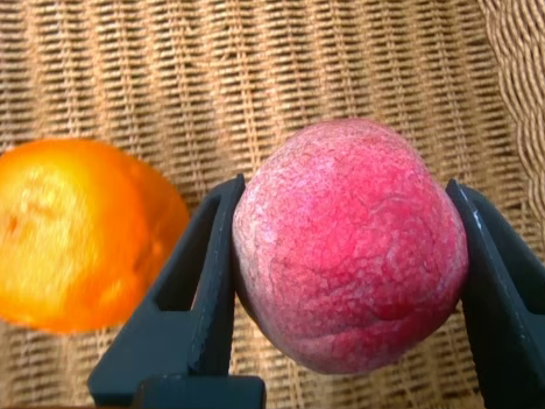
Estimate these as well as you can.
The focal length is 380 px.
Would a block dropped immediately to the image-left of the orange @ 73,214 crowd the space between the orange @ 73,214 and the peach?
no

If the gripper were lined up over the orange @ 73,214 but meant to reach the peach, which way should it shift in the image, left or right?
right

